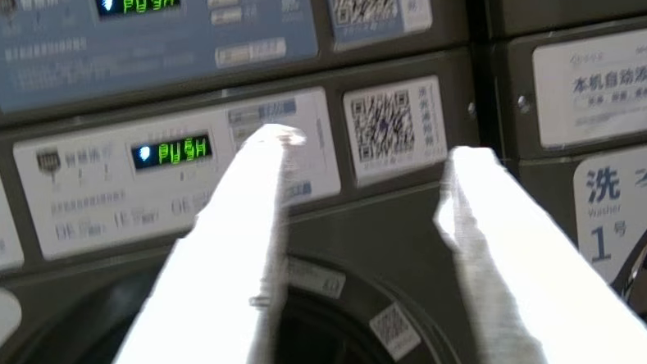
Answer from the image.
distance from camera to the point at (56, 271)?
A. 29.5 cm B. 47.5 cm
B
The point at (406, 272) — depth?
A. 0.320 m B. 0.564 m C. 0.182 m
B
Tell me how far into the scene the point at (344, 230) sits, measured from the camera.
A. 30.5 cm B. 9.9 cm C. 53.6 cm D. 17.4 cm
C
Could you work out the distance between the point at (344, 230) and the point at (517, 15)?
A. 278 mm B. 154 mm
A
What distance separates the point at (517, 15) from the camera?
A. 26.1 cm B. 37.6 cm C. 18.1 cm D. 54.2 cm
D
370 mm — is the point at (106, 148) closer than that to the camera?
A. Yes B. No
B
